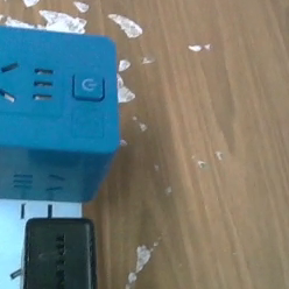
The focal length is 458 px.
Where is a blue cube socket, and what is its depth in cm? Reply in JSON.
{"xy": [43, 110], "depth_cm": 18.2}
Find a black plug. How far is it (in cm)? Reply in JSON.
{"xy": [60, 268], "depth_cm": 16.0}
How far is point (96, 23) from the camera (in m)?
0.326
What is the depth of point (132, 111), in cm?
29.2
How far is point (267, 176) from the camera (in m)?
0.284
